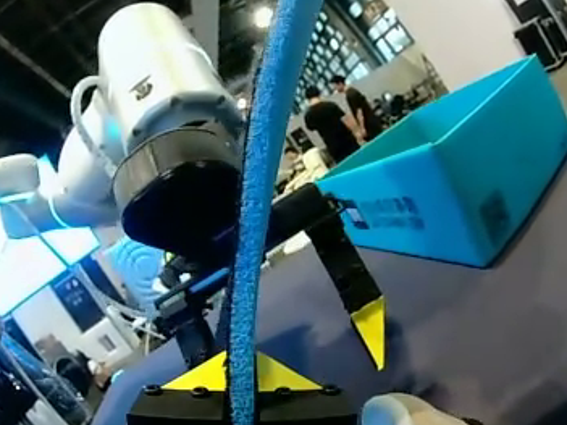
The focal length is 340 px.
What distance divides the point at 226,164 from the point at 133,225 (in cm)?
5.6

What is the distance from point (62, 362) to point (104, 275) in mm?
1353

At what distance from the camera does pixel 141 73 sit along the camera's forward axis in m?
0.231

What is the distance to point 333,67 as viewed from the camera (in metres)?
7.468

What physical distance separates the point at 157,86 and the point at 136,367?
29.92 inches

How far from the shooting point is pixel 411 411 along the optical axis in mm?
89

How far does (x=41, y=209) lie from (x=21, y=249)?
1369 mm

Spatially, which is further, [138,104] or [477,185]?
[477,185]

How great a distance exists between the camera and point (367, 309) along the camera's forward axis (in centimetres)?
17.2

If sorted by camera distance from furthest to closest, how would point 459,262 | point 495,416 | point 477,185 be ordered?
point 459,262
point 477,185
point 495,416

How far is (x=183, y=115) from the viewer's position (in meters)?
0.224

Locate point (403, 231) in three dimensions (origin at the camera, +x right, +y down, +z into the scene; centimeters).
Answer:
(16.0, 2.4, 43.5)

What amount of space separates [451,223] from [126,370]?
2.719 ft

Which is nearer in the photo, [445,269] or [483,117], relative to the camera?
[483,117]

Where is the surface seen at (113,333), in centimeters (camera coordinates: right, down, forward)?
(-221.5, 160.1, 388.5)

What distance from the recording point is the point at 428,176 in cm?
32.2

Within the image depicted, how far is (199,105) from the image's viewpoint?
0.226 meters

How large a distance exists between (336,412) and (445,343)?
236mm

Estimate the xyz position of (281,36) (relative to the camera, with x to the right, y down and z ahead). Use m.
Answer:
(0.000, -0.036, 0.063)

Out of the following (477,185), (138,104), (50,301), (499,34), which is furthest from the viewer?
(499,34)

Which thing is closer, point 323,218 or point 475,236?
point 323,218

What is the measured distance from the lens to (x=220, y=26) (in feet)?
20.831

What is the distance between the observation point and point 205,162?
0.155m
